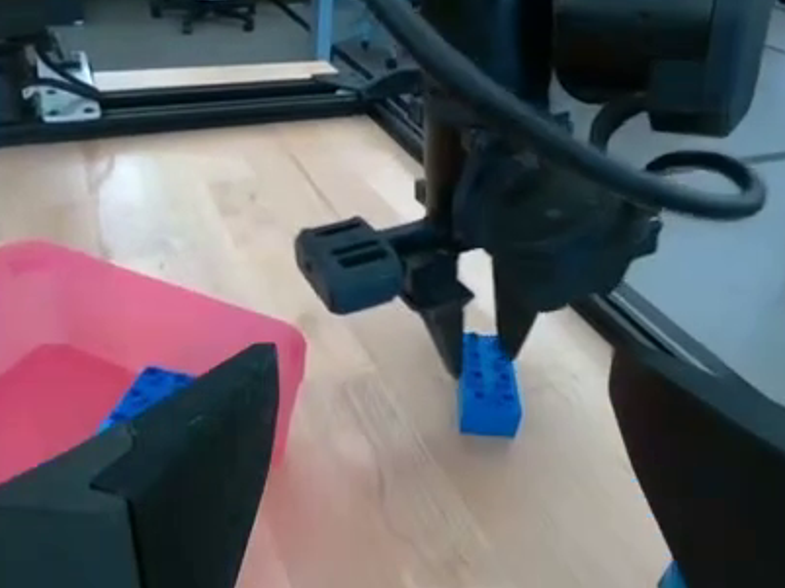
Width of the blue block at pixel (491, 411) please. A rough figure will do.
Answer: Best guess: 3 centimeters.
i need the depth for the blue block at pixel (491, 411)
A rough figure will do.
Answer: Around 34 centimeters.
